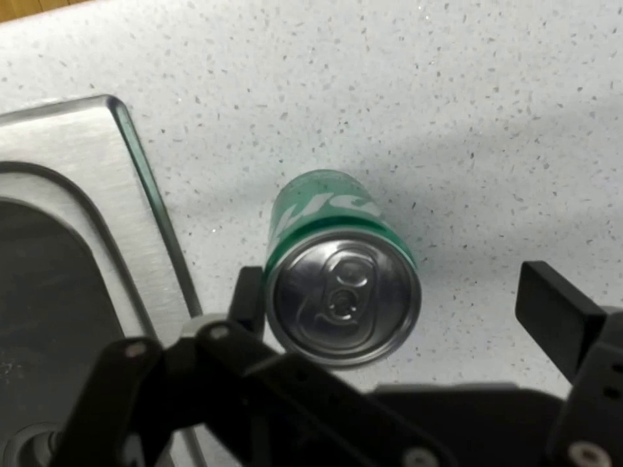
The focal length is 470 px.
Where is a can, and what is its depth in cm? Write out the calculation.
Position in the image: (341, 276)
Edge pixels: (265, 268), (415, 268)
Size in pixels = 415 − 265 = 150 px
Physical size ≈ 4.7 cm
Distance = focal length × physical size ÷ size in pixels = 470 × 4.7 ÷ 150 = 14.7 cm
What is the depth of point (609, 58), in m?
0.240
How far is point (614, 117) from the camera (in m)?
0.249
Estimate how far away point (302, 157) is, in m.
0.250
